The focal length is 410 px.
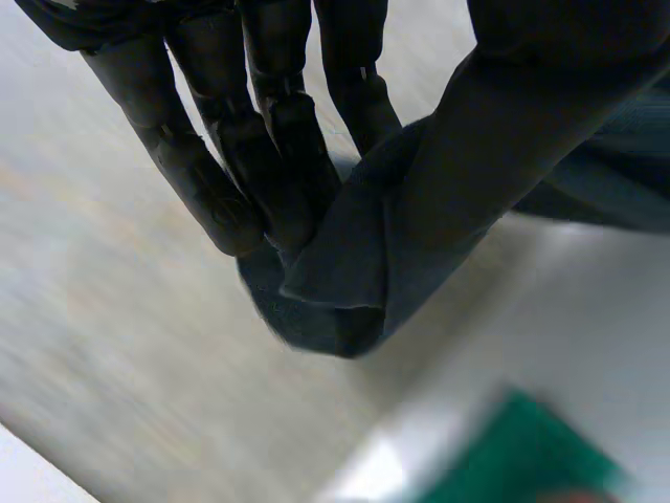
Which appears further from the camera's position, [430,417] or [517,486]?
[430,417]

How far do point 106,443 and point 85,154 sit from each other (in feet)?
1.185

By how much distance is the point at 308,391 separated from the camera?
54.7 cm

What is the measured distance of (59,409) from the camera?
50.0 cm

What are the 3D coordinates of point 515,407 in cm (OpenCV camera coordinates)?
(16.2, 13.7, 36.9)

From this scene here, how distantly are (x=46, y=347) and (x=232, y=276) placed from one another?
0.791ft

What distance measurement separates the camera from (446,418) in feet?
1.658

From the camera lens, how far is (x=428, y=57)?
58.5 centimetres

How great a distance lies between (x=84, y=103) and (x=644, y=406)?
65.5 cm

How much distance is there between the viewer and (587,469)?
295 mm

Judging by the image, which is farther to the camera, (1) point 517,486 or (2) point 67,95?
(2) point 67,95

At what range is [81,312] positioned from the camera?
1.668ft

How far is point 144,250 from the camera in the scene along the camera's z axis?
0.517 m

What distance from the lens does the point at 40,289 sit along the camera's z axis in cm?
50.1

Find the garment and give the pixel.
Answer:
(343,252)

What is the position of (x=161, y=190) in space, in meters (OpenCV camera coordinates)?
(-0.221, -0.082, 0.519)

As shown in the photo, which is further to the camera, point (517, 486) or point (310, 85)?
point (310, 85)

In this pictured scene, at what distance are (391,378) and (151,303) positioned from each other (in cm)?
33.2
